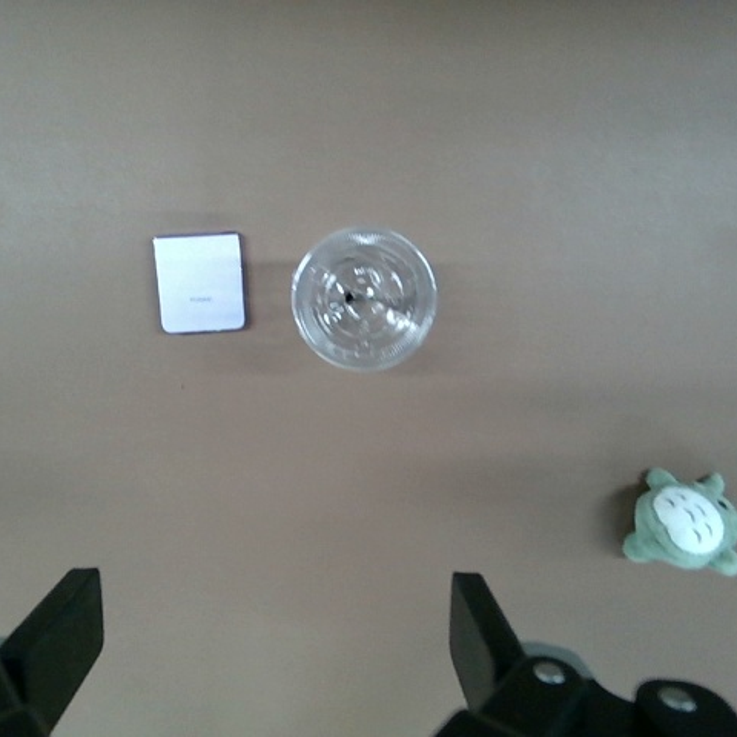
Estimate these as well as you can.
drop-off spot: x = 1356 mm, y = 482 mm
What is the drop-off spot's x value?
The drop-off spot's x value is 1356 mm.

How far forward must the end effector still travel before its fingertips draw even with the phone at (200, 284)? I need it in millimeters. Leave out the unit.
386

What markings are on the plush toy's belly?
Small dark curved marks on white

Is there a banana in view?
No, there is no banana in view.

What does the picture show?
A robot gripper is over a plain brownish surface holding a flat silvery square object, a clear round glass or cup, and a green plush toy.

How should I move — left/right, up/down — so the gripper aims at the phone at (200, 284)? I need it in millimeters. Leave out the unit. Positive means left and down.
[95, -93]

